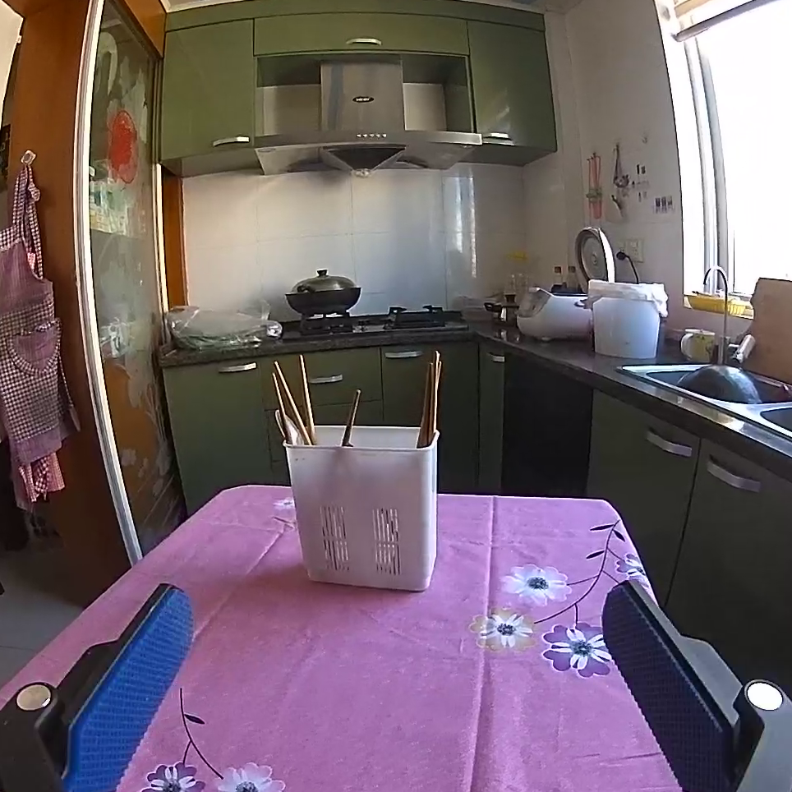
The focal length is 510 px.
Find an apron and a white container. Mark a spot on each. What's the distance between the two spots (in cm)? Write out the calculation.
Apron: pixel (33, 401), depth ≈ 118.4 cm
White container: pixel (366, 500), depth ≈ 47.2 cm
Offset in the image plane ≈ 102.4 cm
Depth offset = 118.4 − 47.2 = 71.2 cm
Straight-line distance = √(offset in the image plane² + depth offset²) = √(102.4² + 71.2²) = 124.7 cm
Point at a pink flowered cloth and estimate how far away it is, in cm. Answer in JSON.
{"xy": [366, 779], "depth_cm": 29.0}
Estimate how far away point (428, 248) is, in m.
2.368
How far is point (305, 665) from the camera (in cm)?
40.2
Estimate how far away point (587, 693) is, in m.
0.348
